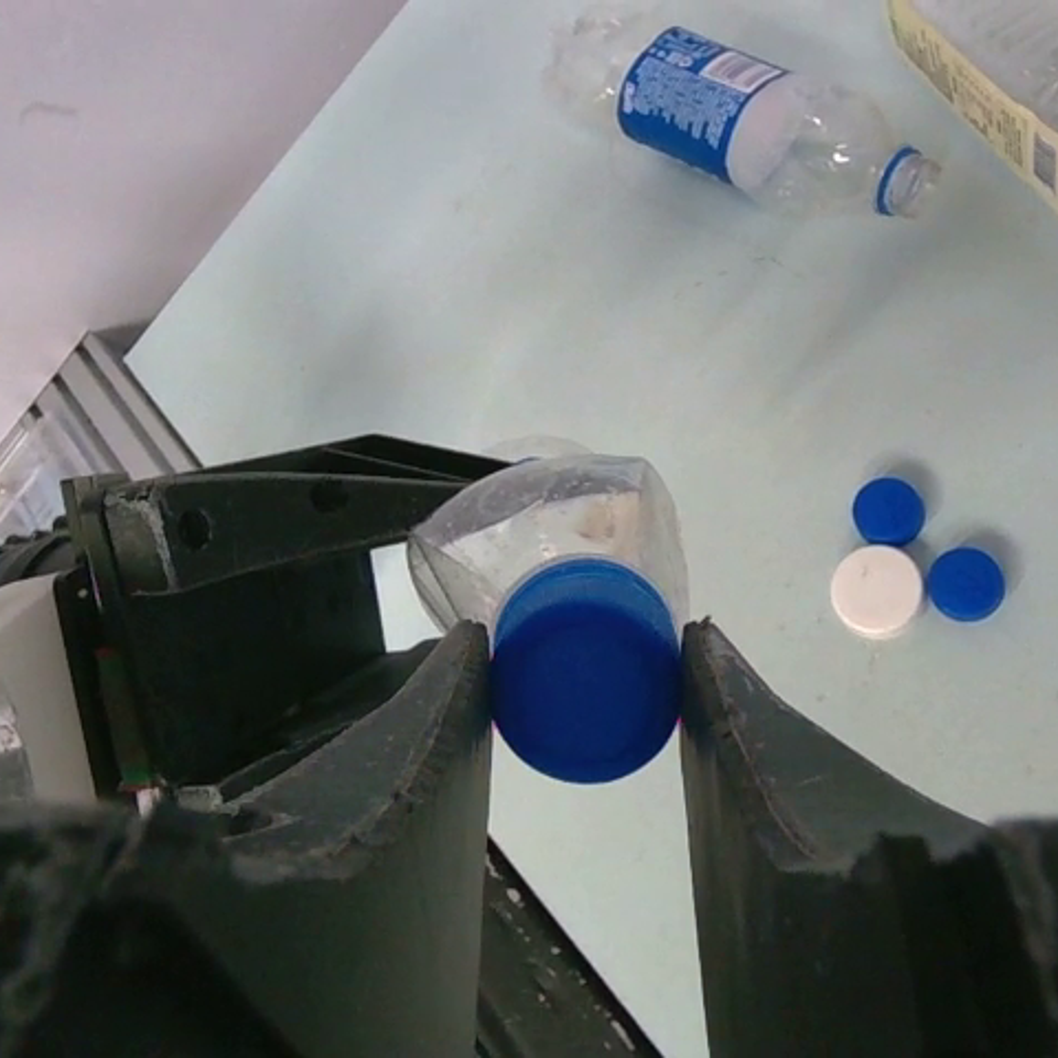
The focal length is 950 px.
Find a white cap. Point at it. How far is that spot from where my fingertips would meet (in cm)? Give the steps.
Where the fingertips would meet: at (587, 644), depth ≈ 14.9 cm
White cap: at (878, 594), depth ≈ 40.7 cm
Ahead = object depth - fingertip depth = 40.7 - 14.9 = 25.8 cm
Right of the fingertips ≈ 12.3 cm
Down from the fingertips ≈ 0.9 cm
Total distance = sqrt(ahead^2 + right^2 + down^2) = sqrt(25.8^2 + 12.3^2 + 0.9^2) = 28.6 cm
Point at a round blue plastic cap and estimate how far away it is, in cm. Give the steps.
Position in the image: (884, 508)
Edge pixels: (854, 511), (924, 511)
Size in the image = 924 - 854 = 70 px
True size ≈ 3.0 cm
Distance = focal length * true size / size in the image = 950 * 3.0 / 70 = 40.7 cm
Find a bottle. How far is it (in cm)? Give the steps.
Position in the image: (781, 133)
Edge pixels: (719, 179), (764, 60)
Size in the image = sqrt((764 - 719)^2 + (179 - 60)^2) = 127 px
True size ≈ 5.9 cm
Distance = focal length * true size / size in the image = 950 * 5.9 / 127 = 44.1 cm
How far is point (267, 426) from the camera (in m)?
0.609
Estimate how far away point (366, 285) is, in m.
0.606
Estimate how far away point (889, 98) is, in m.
0.479
